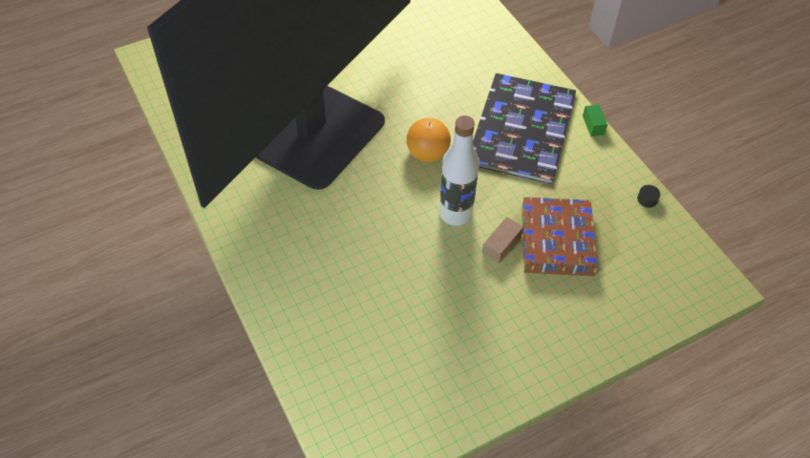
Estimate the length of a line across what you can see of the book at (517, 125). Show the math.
True span ≈ 16.1 cm
Opposite edges: (480, 117), (564, 137)
Span in pixels = √((564 - 480)² + (137 - 117)²) = 86 px
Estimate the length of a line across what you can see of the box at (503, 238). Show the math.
True span ≈ 7.7 cm
Opposite edges: (488, 257), (516, 223)
Span in pixels = √((516 - 488)² + (257 - 223)²) = 44 px
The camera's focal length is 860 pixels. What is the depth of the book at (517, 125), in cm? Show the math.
Depth = focal length · true span / span in pixels = 860 · 16.1 / 86 = 161.0 cm
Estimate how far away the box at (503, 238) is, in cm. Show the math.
Depth = focal length · true span / span in pixels = 860 · 7.7 / 44 = 150.5 cm
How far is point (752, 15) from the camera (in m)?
3.10
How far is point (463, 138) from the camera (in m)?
1.34
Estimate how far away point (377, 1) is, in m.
1.55
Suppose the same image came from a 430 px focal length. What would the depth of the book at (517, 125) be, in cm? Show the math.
Depth = focal length · true span / span in pixels = 430 · 16.1 / 86 = 80.5 cm
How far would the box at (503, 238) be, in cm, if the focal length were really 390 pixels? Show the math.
Depth = focal length · true span / span in pixels = 390 · 7.7 / 44 = 68.2 cm
